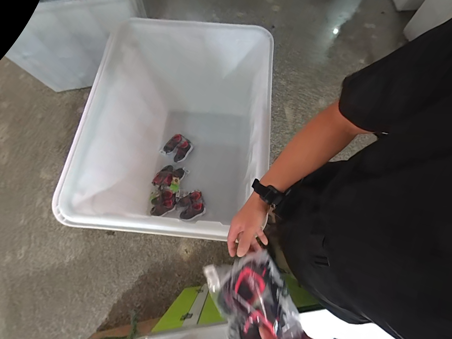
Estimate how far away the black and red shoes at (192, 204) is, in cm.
133.2
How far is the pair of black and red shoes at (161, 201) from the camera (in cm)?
133.6
